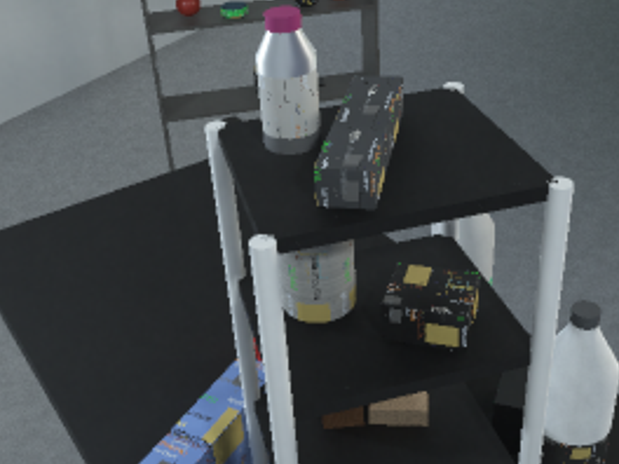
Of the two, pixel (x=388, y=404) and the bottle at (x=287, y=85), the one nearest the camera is the bottle at (x=287, y=85).
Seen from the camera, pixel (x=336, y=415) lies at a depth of 0.91 metres.
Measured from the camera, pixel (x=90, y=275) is 1.53 metres away.
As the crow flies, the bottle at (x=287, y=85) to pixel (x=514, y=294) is 2.31 metres.
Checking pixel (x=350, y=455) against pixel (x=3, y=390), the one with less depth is pixel (x=350, y=455).
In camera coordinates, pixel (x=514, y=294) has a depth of 2.85 metres.
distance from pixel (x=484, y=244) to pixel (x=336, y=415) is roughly 0.36 metres
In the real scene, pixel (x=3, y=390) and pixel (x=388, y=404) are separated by 2.01 metres, point to point.
